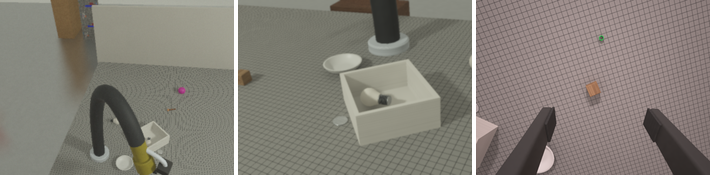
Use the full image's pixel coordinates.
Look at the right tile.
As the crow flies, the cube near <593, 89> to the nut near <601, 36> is 11.1 cm.
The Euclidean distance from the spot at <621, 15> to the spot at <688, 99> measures 24.7 cm.
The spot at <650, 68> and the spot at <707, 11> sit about 16.3 cm from each other.
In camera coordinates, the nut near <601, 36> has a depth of 24.9 cm.
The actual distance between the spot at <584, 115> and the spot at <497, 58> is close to 22.2 cm.
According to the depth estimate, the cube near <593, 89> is 24.6 cm from the camera.
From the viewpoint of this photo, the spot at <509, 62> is 25.5 cm away.
